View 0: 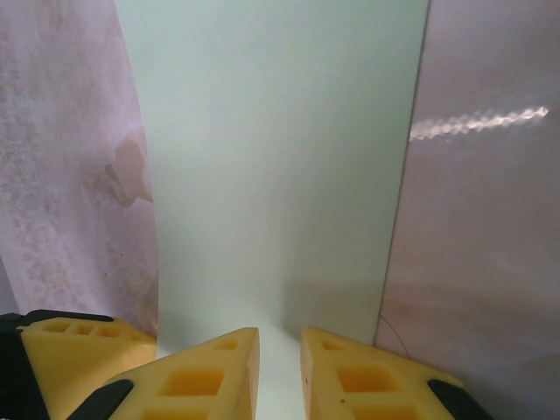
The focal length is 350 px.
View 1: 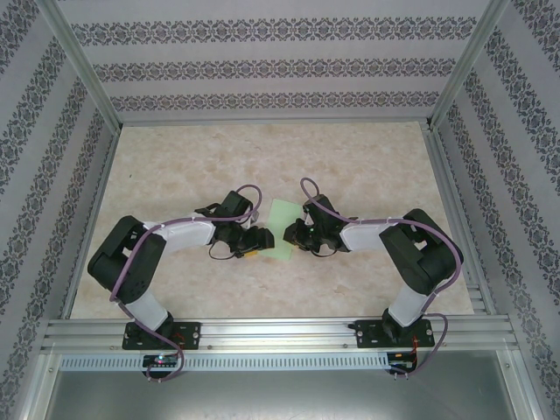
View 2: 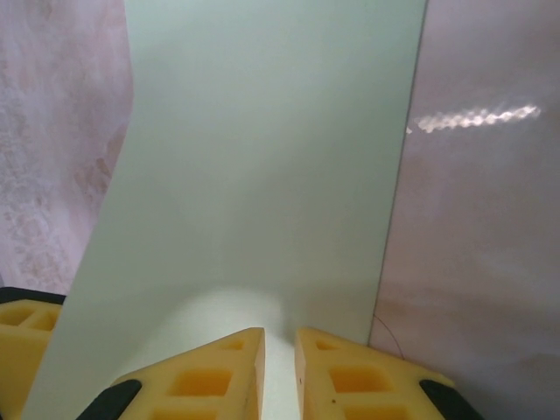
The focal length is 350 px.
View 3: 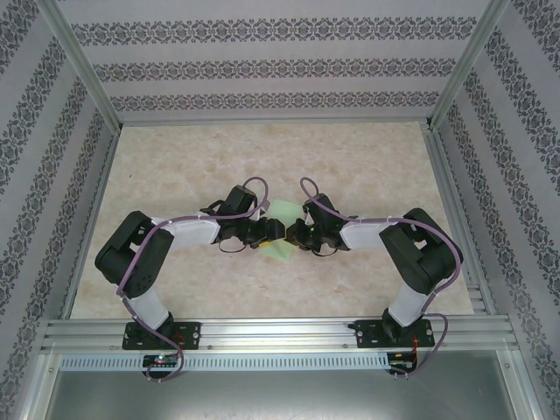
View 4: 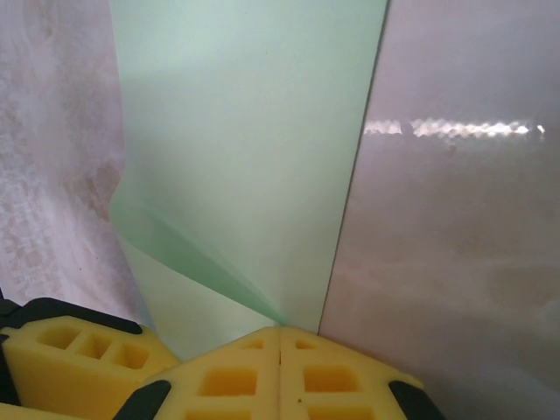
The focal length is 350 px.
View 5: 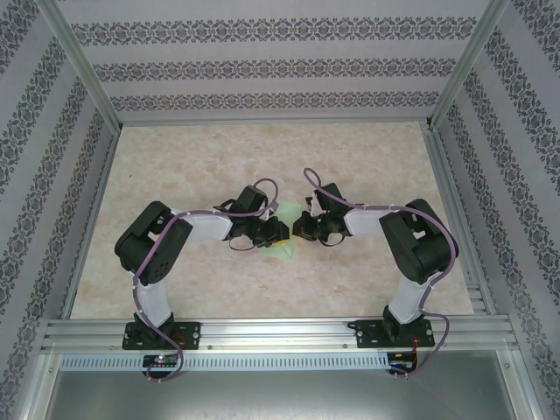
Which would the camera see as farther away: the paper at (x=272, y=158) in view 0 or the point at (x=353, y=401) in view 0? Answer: the paper at (x=272, y=158) in view 0
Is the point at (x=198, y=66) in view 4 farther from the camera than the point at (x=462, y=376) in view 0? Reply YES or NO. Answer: YES
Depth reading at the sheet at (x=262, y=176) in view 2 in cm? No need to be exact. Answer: 9 centimeters
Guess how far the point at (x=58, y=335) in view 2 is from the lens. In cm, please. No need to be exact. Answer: 11 centimeters
